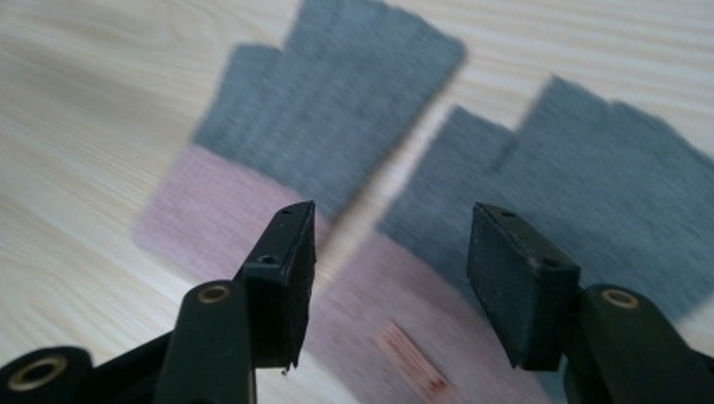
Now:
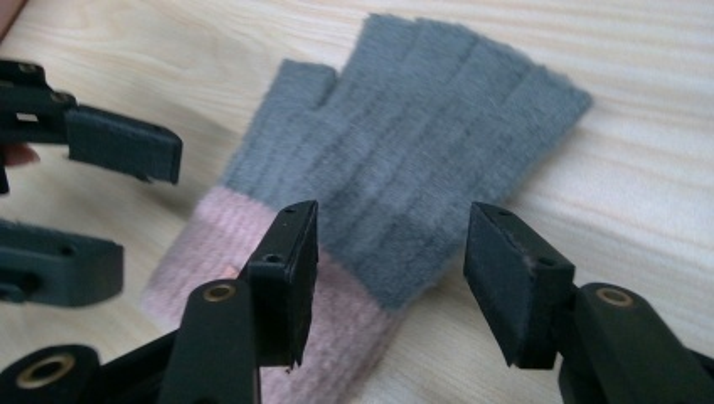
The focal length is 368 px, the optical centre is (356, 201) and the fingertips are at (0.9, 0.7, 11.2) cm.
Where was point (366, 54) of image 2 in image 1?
[301, 24]
